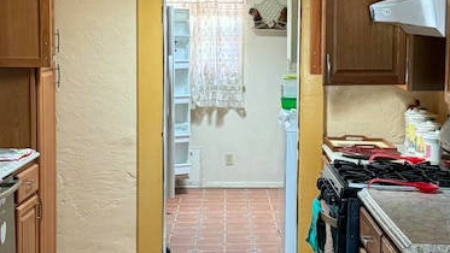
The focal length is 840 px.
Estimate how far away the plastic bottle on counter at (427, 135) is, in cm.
467.6
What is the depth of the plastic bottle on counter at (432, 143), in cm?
445.3
